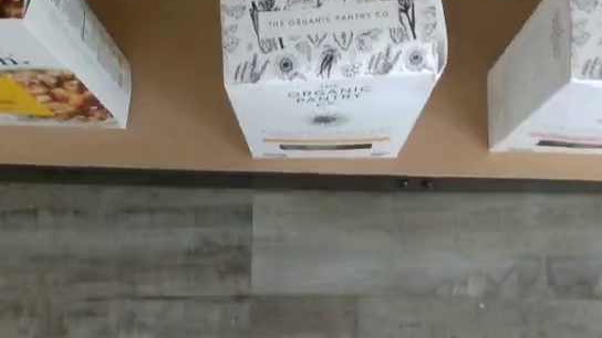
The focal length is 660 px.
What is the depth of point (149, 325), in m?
0.613
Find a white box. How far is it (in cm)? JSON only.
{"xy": [335, 59], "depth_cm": 36.9}
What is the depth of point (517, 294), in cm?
59.5
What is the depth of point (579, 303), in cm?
59.1
